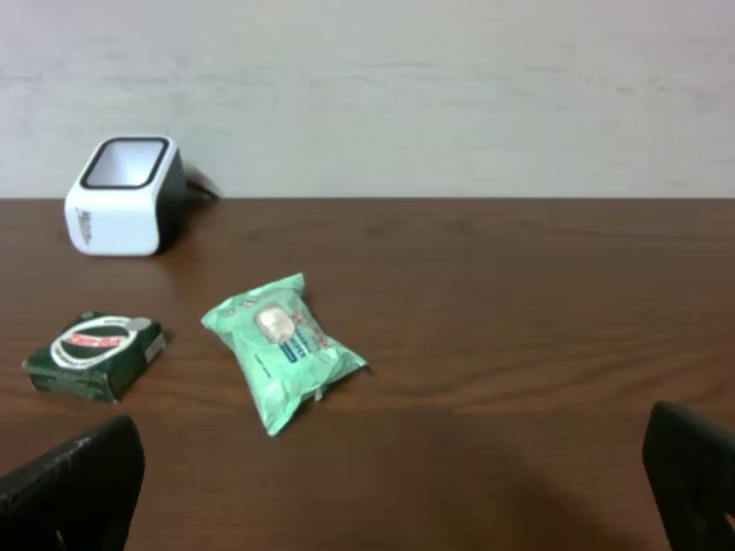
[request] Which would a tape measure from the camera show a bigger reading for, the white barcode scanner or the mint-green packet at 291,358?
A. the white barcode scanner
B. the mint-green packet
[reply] A
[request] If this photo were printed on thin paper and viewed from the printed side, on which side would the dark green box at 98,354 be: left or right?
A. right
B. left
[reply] B
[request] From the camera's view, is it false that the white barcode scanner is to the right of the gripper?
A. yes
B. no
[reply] A
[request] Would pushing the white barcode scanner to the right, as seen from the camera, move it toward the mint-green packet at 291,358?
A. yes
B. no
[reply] A
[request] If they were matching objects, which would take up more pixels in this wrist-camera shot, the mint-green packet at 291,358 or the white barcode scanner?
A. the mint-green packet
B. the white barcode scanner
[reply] A
